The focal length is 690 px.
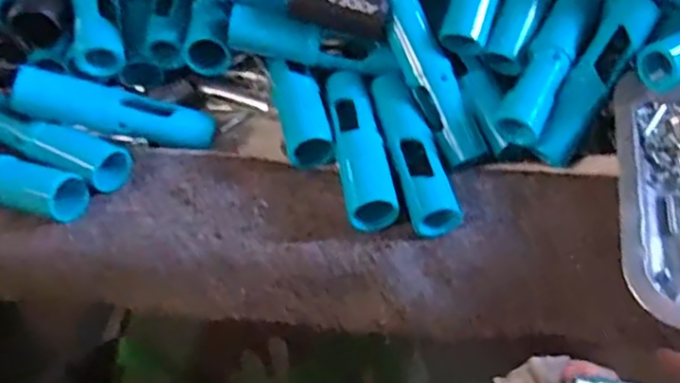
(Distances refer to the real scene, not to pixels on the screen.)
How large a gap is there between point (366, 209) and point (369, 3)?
5.37 inches

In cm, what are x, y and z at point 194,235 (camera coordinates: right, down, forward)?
(-8.6, 2.7, 44.7)

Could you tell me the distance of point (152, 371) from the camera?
2.514 feet

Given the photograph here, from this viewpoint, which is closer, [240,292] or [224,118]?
[240,292]

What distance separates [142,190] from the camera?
48.2 cm

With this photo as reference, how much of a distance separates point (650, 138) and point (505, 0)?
0.439ft

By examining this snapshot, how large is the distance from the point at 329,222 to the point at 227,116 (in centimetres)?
15.1

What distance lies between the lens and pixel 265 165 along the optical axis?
0.476 meters

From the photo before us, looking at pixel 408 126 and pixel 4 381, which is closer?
pixel 408 126

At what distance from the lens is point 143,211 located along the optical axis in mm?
468

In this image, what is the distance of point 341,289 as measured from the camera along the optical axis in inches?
16.64

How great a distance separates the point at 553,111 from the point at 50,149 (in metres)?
0.327

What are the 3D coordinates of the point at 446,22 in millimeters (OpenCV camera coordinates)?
(71, -111, 446)

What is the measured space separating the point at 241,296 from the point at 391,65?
0.584ft

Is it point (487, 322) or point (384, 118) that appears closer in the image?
point (487, 322)

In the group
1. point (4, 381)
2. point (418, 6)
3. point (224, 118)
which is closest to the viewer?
point (418, 6)

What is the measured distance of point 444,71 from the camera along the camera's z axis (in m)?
0.444

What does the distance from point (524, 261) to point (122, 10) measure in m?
0.338

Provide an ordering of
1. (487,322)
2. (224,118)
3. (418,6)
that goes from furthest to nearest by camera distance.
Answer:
(224,118) > (418,6) > (487,322)

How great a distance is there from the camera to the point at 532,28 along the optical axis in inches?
17.26

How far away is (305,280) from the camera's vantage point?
42.8 centimetres

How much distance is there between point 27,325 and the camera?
86.9 cm

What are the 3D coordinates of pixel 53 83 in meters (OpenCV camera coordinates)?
(-0.180, -0.070, 0.483)
